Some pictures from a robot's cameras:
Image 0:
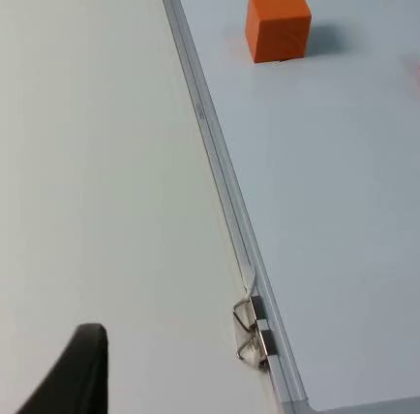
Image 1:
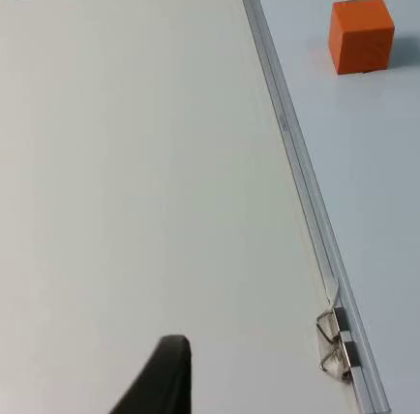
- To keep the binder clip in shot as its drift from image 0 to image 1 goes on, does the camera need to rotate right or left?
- right
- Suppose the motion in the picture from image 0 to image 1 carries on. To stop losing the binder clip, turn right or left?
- right
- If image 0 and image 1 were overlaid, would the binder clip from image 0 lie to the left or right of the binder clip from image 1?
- left
